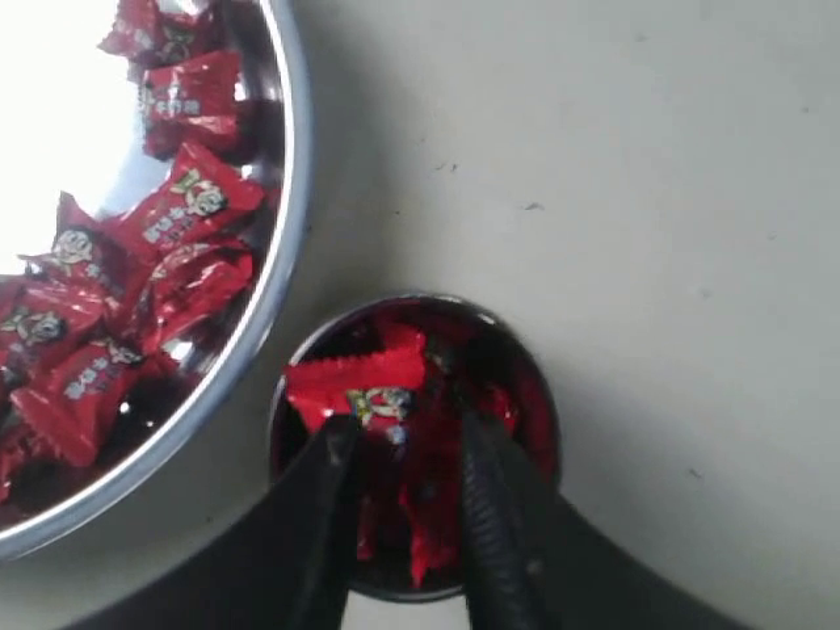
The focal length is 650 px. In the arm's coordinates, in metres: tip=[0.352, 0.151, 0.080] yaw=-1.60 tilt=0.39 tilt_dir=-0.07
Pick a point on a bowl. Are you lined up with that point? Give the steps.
Bowl: at (95, 160)
Spot straight below the gripper: (406, 390)
Offset right in the image: about -0.101 m
Offset up in the image: about 0.074 m
Image right, in the arm's axes = (cos(yaw), sin(yaw)) = (cos(-1.60), sin(-1.60)) = (-0.029, -1.000)
Image up, in the arm's axes = (-sin(yaw), cos(yaw)) = (1.000, -0.029)
Move = offset right * image right + offset up * image up = -0.101 * (-0.029, -1.000) + 0.074 * (1.000, -0.029) = (0.077, 0.099) m
Target = tip + move = (0.352, 0.151) + (0.077, 0.099) = (0.429, 0.250) m
Distance to move = sqrt(0.077^2 + 0.099^2) = 0.125 m
Lined up (within 0.02 m)? 0.125 >= 0.02, so no
